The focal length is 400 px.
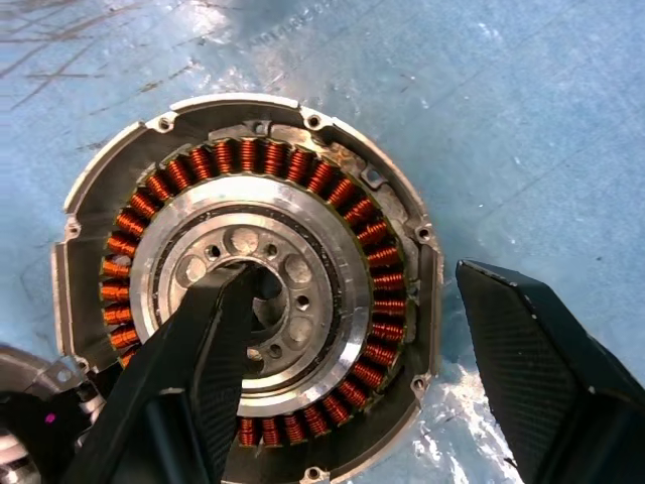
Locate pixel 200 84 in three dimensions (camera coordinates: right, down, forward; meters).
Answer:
(-0.038, -0.050, 0.122)

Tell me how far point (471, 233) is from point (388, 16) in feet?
0.220

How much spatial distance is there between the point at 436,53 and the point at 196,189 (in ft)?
0.253

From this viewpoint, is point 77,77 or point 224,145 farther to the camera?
point 77,77

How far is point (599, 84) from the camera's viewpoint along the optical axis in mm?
108

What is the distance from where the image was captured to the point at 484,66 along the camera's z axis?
11.1 centimetres

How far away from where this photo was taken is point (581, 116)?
0.360 ft

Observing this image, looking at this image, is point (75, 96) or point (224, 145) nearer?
point (224, 145)

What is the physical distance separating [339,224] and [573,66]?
81mm

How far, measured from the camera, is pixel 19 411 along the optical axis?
8.6 cm

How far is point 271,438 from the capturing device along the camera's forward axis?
10.5 cm

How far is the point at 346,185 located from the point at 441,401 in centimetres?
7.6

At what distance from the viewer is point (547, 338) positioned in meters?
0.066

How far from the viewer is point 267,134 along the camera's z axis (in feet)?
0.328

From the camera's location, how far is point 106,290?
4.14 inches

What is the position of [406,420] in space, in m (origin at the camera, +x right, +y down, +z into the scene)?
(0.020, 0.042, 0.095)

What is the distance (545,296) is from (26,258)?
15.5 cm

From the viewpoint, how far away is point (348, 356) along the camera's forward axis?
0.328 feet

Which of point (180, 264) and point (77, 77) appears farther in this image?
point (77, 77)

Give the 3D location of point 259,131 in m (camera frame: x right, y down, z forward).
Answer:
(-0.016, -0.029, 0.100)

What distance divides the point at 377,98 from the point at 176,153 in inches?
2.30
